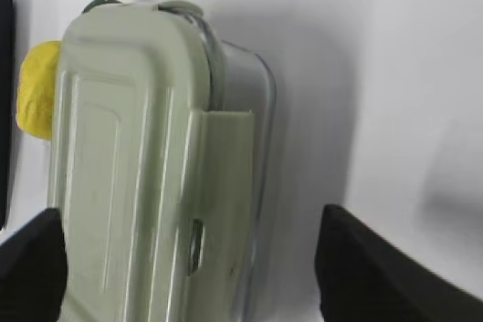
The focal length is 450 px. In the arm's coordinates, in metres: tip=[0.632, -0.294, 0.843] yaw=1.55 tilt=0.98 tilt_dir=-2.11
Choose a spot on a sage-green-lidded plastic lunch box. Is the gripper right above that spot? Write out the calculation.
Sage-green-lidded plastic lunch box: at (152, 189)
Where the gripper would land: (319, 214)
Offset right in the image ≈ -0.023 m
Offset up in the image ≈ 0.011 m
Image right, in the arm's axes = (cos(yaw), sin(yaw)) = (cos(1.55), sin(1.55)) = (0.021, 1.000)
Image up, in the arm's axes = (-sin(yaw), cos(yaw)) = (-1.000, 0.021)
Move = offset right × image right + offset up × image up = -0.023 × (0.021, 1.000) + 0.011 × (-1.000, 0.021) = (-0.011, -0.023) m
New position = tip + move = (0.632, -0.294) + (-0.011, -0.023) = (0.621, -0.317) m
Length of the move = √((-0.011)² + (-0.023)²) = 0.025 m
Lined up (within 0.02 m)? 0.025 ≥ 0.02, so no
